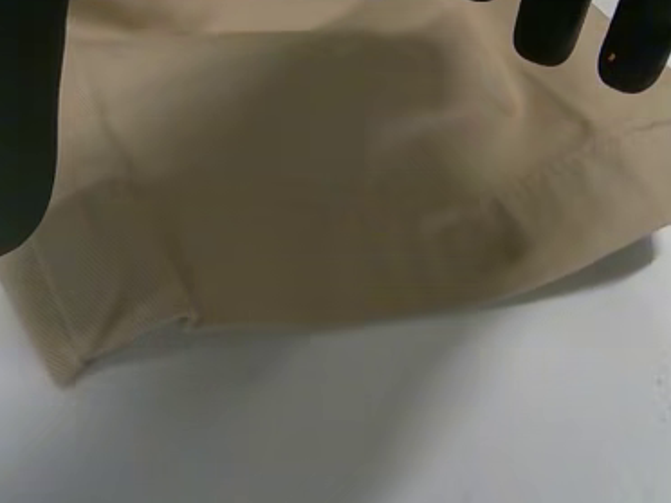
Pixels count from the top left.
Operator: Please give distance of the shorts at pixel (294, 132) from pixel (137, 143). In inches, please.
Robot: 2.9 in.
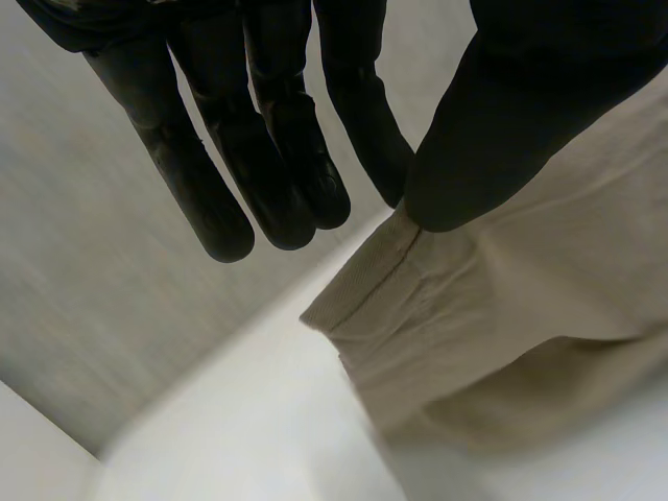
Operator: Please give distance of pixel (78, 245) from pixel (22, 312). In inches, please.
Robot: 5.1 in.
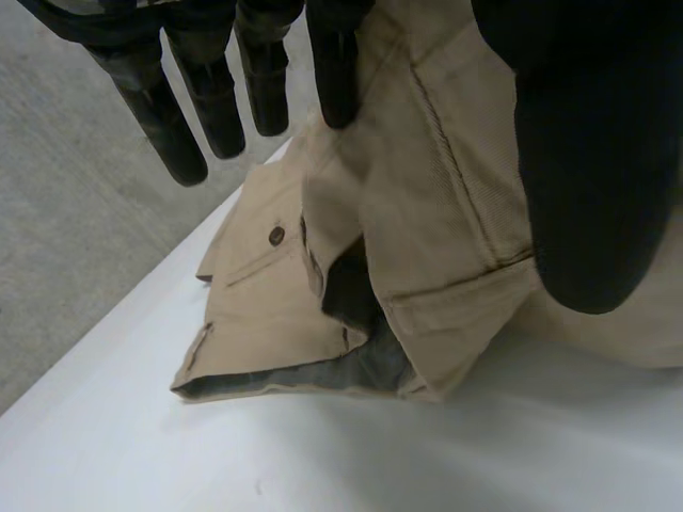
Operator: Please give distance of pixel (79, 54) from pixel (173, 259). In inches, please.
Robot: 12.5 in.
